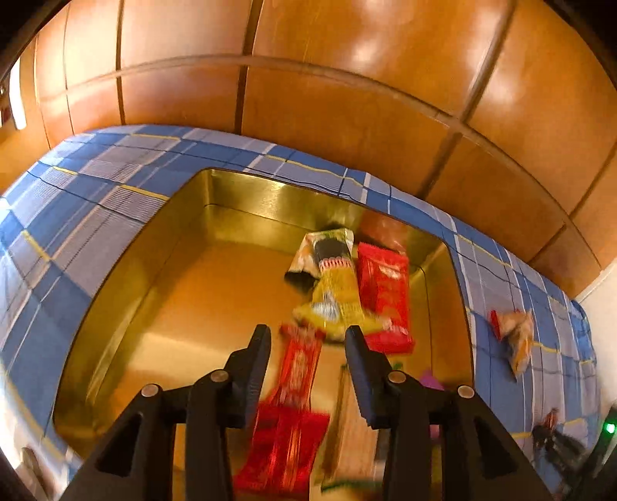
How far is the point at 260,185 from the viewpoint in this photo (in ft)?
0.746

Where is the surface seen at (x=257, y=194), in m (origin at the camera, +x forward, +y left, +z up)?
(0.236, 0.052, 0.078)

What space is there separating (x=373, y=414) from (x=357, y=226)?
0.673 ft

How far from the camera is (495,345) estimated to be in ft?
0.743

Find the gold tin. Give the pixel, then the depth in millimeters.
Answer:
(127, 293), 151 millimeters

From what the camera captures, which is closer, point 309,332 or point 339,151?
point 309,332

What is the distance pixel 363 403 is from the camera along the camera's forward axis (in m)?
0.076

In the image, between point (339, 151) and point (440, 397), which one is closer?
point (440, 397)

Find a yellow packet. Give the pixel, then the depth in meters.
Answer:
(339, 293), 0.180 meters

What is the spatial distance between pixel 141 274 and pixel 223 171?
0.423ft

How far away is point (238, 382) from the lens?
0.074m

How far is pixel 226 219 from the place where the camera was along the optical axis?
0.810 feet

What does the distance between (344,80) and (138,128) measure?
0.460m

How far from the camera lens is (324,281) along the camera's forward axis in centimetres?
18.9

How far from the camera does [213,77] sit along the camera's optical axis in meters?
0.314

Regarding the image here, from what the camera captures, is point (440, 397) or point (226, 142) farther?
point (226, 142)

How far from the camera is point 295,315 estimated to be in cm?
18.6

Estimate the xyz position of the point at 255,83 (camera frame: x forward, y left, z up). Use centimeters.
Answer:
(31.8, 9.0, 32.9)

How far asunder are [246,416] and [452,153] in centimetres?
45.6
